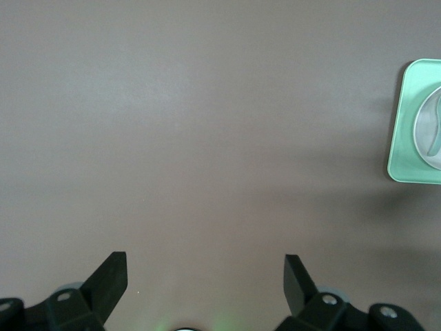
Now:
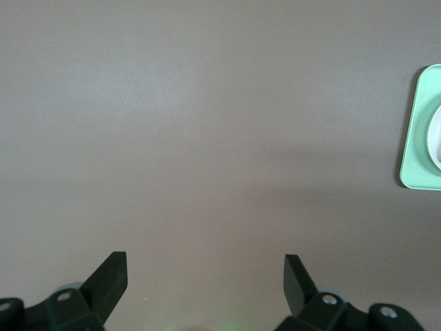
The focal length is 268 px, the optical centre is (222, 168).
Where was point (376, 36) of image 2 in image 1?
[362, 32]
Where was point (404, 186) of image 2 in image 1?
[392, 179]
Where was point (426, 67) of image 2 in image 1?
[412, 61]
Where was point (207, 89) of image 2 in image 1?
[197, 84]
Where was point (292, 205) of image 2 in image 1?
[282, 198]
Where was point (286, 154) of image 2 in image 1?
[276, 148]
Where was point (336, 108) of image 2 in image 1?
[324, 102]
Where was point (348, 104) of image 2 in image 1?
[336, 98]
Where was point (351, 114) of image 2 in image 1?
[339, 108]
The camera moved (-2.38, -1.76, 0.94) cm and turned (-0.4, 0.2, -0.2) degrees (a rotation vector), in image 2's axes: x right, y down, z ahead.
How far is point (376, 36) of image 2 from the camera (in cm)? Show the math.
Match in image 1: (362, 32)
Lens distortion: small
Corrected for the turn = (362, 32) rotated by (0.4, -0.2, 0.2) degrees = (362, 30)
Shift in x = 362 − 376 = -14 px
Pixels from centre = 362 − 222 = 140 px
Depth = (focal length × move right − pixels from centre × move ahead) ÷ shift = (268 × (-2.38) − 140 × 0.94) ÷ (-14) = (-637.84 − 131.6) ÷ (-14) = -769.44 ÷ (-14) = 55.0 cm
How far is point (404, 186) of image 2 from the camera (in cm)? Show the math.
Match in image 1: (392, 179)
Lens distortion: small
Corrected for the turn = (392, 179) rotated by (0.4, -0.2, 0.2) degrees = (391, 178)
Shift in x = 391 − 404 = -13 px
Pixels from centre = 391 − 222 = 169 px
Depth = (focal length × move right − pixels from centre × move ahead) ÷ shift = (268 × (-2.38) − 169 × 0.94) ÷ (-13) = (-637.84 − 158.86) ÷ (-13) = -796.7 ÷ (-13) = 61.3 cm
